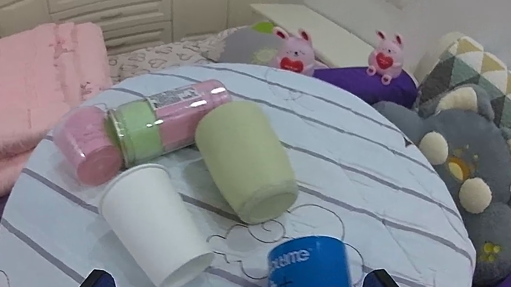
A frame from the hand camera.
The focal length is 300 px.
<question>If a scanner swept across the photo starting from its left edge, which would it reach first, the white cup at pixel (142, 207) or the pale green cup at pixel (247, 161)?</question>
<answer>the white cup</answer>
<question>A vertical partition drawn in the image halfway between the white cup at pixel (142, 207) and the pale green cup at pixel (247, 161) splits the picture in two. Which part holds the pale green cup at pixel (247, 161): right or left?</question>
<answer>right</answer>
